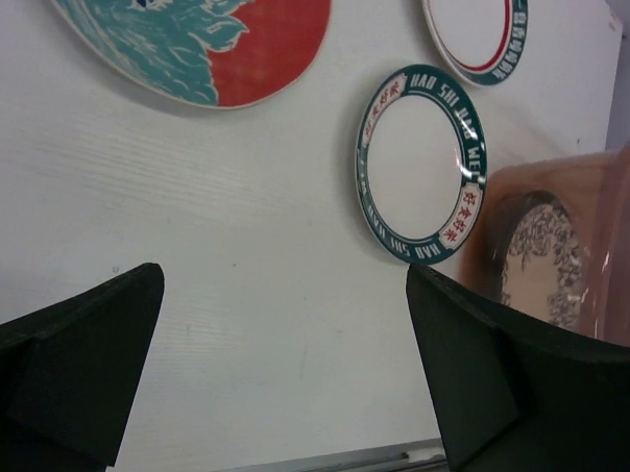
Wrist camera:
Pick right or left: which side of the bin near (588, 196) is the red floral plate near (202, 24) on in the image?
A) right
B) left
B
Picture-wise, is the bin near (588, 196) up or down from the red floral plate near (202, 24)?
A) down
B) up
A
